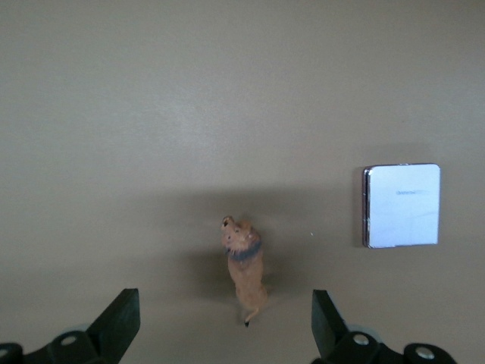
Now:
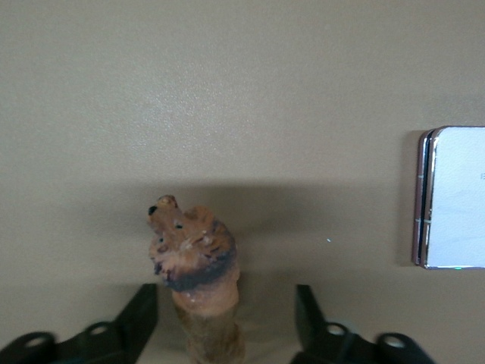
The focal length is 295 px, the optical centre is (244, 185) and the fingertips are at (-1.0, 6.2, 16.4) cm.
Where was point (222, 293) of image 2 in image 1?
[256, 261]
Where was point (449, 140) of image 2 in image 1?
[377, 173]
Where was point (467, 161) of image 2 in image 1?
[388, 185]
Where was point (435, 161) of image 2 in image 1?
[370, 186]
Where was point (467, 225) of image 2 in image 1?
[391, 221]
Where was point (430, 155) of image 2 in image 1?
[367, 182]
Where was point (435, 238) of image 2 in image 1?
[373, 229]
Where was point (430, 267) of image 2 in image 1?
[371, 246]
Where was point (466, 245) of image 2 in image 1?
[391, 233]
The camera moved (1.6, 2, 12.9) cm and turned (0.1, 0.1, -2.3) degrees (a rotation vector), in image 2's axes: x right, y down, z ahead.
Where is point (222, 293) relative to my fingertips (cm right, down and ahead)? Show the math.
Same point in image 1: (256, 261)
Lens distortion: small
Without the rotation = (256, 261) rotated by (-0.1, -0.1, 2.3) degrees = (252, 262)
Parallax in y = 262 - 293 = -31 px
Pixels from centre = 262 - 185 = 77 px
Depth = (focal length * move down - pixels from centre * move ahead) / parallax = (295 * 2 - 77 * 12.9) / (-31) = (590 - 993.3) / (-31) = -403.3 / (-31) = 13.0 cm
Right of the camera = (x - centre x) * depth / focal length = (222 - 244) * 13.0 / 295 = -1.0 cm
Down from the camera = (y - centre y) * depth / focal length = (293 - 185) * 13.0 / 295 = 4.8 cm
Offset = (right, down, depth) - fingertips = (-1.0, 4.8, 13.0) - (-1.0, 6.2, 16.4) = (0.0, -1.4, -3.4) cm
Would closing now pinch that exact spot? maybe
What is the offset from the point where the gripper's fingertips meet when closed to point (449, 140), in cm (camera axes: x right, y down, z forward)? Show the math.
Same point in image 1: (377, 173)
Lens distortion: small
Without the rotation = (377, 173) rotated by (-0.1, -0.1, 2.3) degrees = (377, 179)
Parallax in x = 377 - 449 = -72 px
Pixels from centre = 377 - 244 = 133 px
Depth = (focal length * move right - pixels from centre * move ahead) / parallax = (295 * 1.6 - 133 * 12.9) / (-72) = (472 - 1715.7) / (-72) = -1243.7 / (-72) = 17.3 cm
Right of the camera = (x - centre x) * depth / focal length = (449 - 244) * 17.3 / 295 = 12.0 cm
Down from the camera = (y - centre y) * depth / focal length = (140 - 185) * 17.3 / 295 = -2.6 cm
Offset = (right, down, depth) - fingertips = (12.0, -2.6, 17.3) - (-1.0, 6.2, 16.4) = (13.0, -8.8, 0.9) cm
Would closing now pinch that exact spot? no
